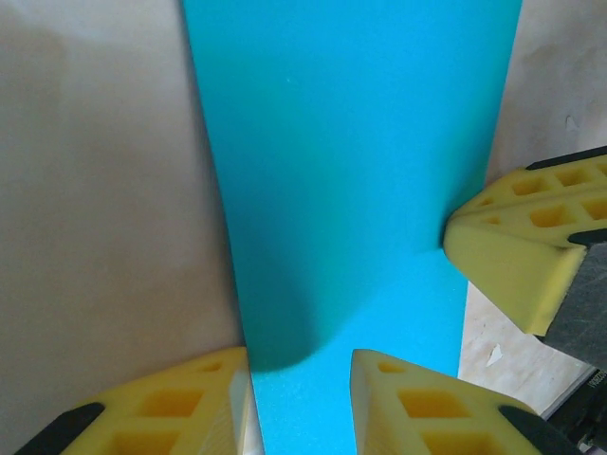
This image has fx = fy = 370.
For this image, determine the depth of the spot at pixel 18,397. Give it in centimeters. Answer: 6.7
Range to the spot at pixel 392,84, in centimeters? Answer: 9.4
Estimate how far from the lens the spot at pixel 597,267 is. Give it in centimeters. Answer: 9.2
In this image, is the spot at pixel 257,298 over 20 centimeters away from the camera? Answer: no
